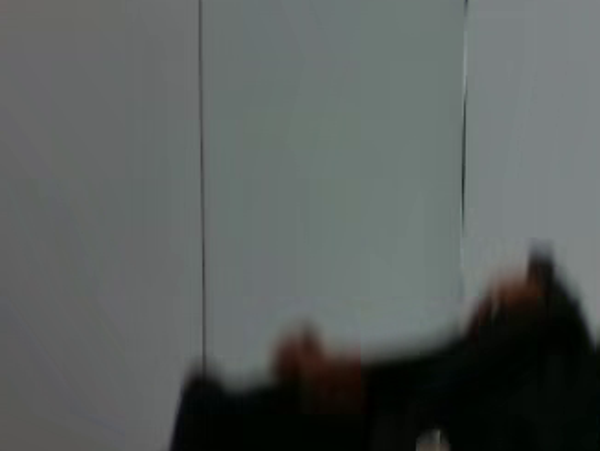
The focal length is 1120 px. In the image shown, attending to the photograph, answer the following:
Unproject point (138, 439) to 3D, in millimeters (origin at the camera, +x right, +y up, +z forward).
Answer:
(-104, -138, 729)

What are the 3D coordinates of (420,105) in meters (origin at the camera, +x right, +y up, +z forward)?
(0.103, 0.103, 0.965)

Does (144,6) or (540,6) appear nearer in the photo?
(144,6)

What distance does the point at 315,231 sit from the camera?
0.87 meters

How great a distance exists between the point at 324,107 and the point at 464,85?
213mm

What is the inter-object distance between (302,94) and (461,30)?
0.24m

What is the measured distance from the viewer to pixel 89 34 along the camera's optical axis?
2.141 feet

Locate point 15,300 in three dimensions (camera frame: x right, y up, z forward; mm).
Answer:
(-161, -43, 633)

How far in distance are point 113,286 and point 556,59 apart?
0.48 metres

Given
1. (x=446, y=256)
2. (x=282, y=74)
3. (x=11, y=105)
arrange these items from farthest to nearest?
(x=446, y=256), (x=282, y=74), (x=11, y=105)

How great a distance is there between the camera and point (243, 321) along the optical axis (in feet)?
2.65

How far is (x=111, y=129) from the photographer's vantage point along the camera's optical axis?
0.68m

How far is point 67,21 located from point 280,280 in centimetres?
28.4

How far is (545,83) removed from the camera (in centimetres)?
99.3

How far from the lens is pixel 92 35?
25.81 inches

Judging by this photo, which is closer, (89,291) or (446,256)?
(89,291)

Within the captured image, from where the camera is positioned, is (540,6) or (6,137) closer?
(6,137)

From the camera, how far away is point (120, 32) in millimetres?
673

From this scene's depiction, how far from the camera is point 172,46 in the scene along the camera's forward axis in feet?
2.33

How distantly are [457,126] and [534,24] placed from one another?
11.2 centimetres

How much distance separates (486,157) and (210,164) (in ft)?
1.17

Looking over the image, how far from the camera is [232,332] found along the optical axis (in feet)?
2.62

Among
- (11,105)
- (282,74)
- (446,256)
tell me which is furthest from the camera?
(446,256)
